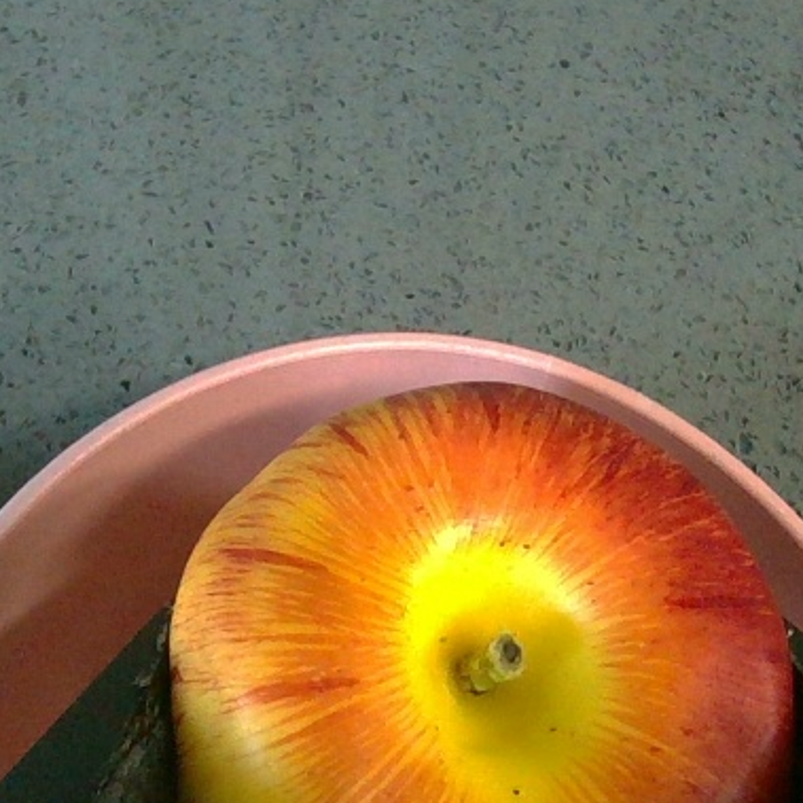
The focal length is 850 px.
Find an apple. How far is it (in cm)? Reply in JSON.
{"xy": [482, 664], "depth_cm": 7.9}
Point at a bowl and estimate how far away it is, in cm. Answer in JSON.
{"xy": [81, 558], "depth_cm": 11.5}
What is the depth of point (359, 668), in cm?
7.7
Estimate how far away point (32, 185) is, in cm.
20.1
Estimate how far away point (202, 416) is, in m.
0.12
